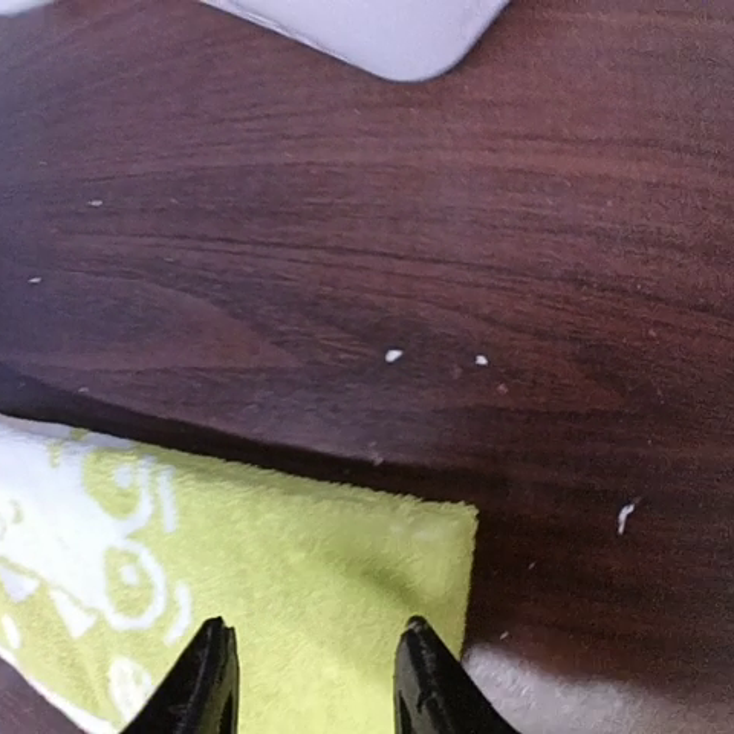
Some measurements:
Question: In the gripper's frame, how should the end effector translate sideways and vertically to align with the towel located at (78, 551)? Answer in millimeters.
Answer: 78 millimeters to the left / 33 millimeters down.

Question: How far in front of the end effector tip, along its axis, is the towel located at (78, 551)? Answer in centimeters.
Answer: 5.5 centimeters.

